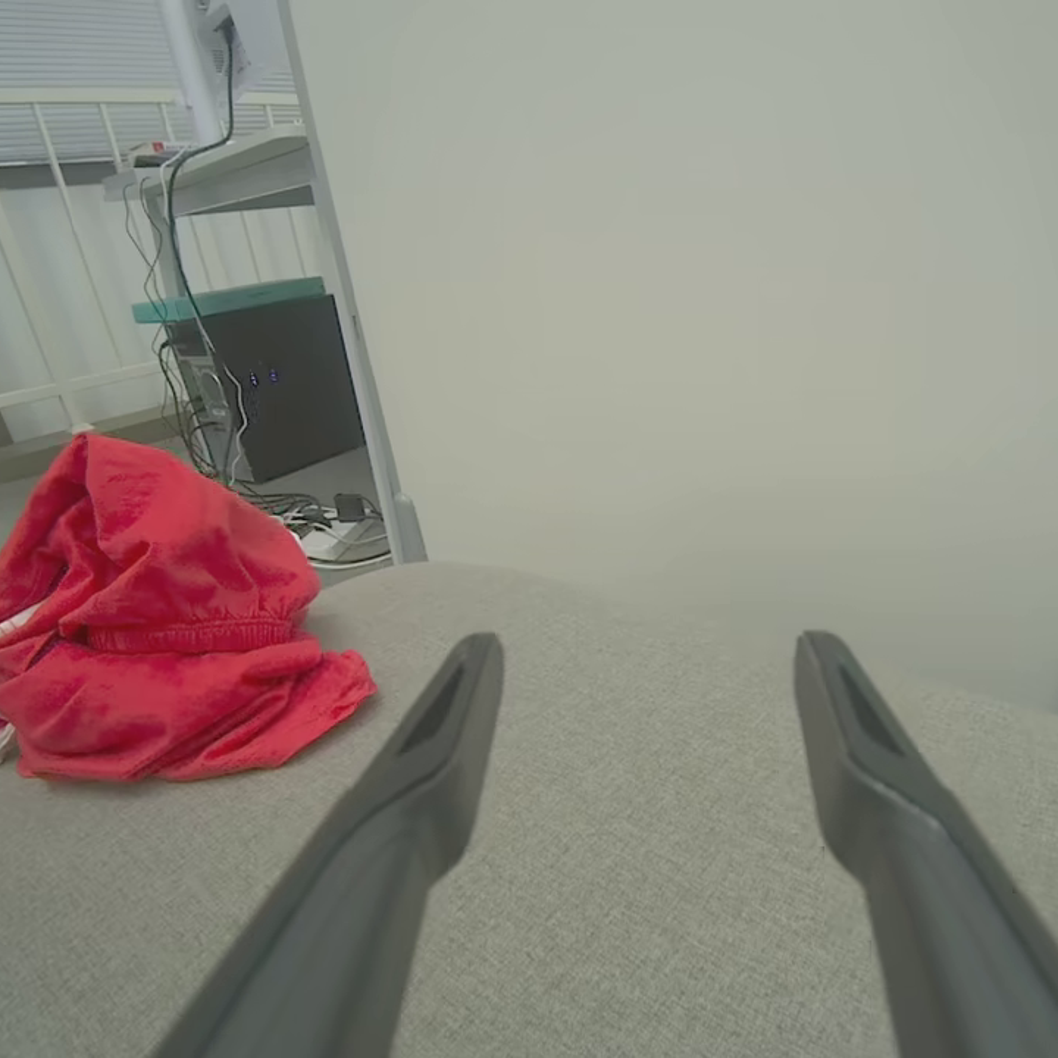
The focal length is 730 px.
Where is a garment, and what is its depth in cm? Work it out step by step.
Location: (143, 656)
Endpoints: (89, 778), (254, 508)
Apparent size = sqrt((254 - 89)^2 + (778 - 508)^2) = 316 px
Physical size ≈ 16.4 cm
Depth = focal length * physical size / apparent size = 730 * 16.4 / 316 = 37.9 cm
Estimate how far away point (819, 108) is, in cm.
58.0
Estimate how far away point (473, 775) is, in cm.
8.6
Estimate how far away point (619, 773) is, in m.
0.34
